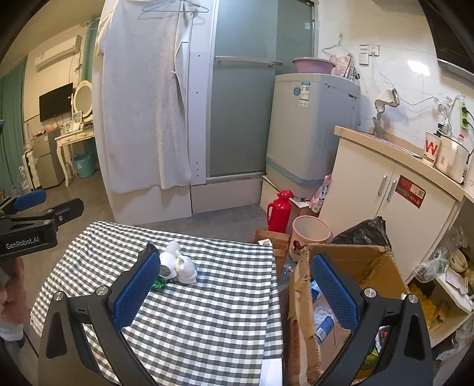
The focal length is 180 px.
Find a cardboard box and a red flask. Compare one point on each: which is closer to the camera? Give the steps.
Cardboard box: at (352, 261), depth ≈ 33.6 cm
Red flask: at (279, 213), depth ≈ 107.3 cm
Compare the depths: 33.6 < 107.3
Answer: cardboard box
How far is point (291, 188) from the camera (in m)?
1.137
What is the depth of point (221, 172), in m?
1.364
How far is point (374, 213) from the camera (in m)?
0.687
